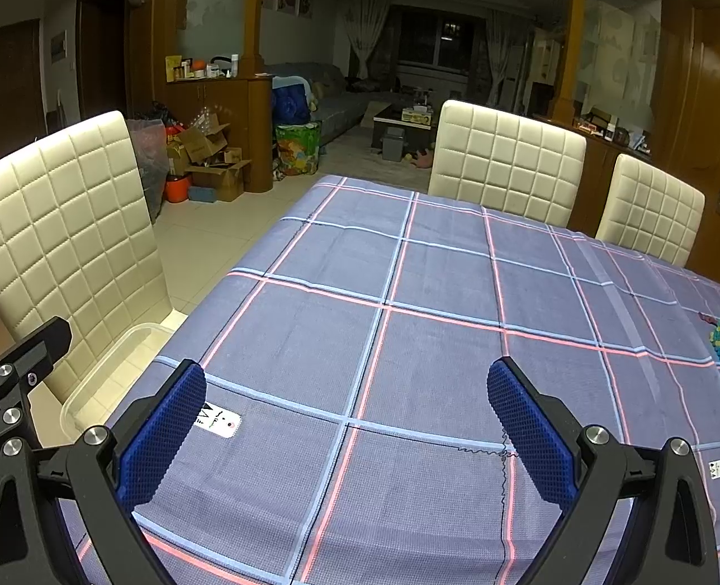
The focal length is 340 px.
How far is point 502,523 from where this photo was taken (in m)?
0.221

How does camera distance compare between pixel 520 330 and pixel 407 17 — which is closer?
pixel 520 330

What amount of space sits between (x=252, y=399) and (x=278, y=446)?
0.054m

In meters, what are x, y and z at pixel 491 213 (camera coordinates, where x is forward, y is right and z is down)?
(0.674, 0.276, -0.162)

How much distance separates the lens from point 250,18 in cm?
165.4

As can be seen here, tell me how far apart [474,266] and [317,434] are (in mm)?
356

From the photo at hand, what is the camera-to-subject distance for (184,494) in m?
0.215

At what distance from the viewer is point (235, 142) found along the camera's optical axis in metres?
2.187

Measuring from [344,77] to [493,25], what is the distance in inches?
109.98

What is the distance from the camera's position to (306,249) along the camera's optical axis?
1.645 ft

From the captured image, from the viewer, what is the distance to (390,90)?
5354mm

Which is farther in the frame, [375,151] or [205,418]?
[375,151]

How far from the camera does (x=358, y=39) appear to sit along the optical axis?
4.749 m

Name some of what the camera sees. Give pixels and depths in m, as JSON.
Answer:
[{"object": "blue checked tablecloth", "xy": [403, 358], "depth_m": 0.360}]

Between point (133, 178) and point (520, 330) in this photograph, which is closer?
point (520, 330)

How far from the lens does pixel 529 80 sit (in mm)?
3769

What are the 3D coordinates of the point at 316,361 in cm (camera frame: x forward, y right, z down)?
(34.5, -4.4, 7.1)

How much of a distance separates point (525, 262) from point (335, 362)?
381 millimetres
